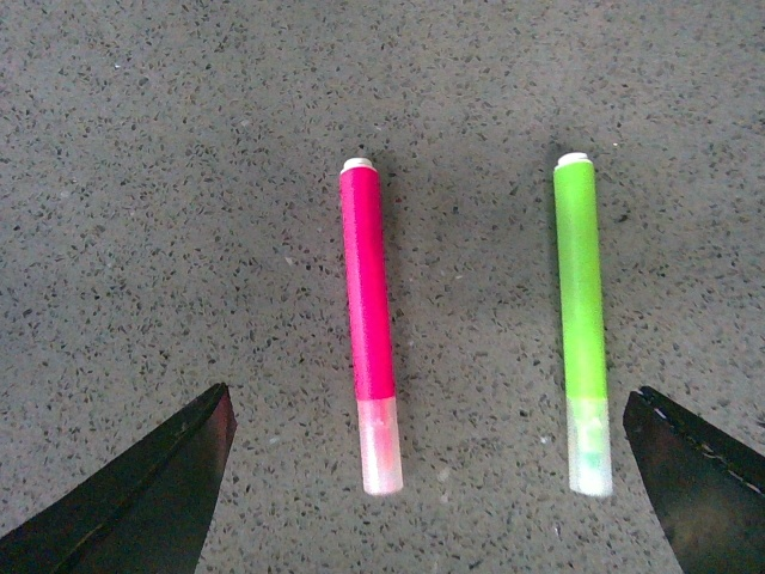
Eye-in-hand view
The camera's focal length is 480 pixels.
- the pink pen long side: 5.0 inches.
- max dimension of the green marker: 5.0 inches.
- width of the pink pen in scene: 0.6 inches.
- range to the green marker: 7.0 inches.
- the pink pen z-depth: 7.3 inches.
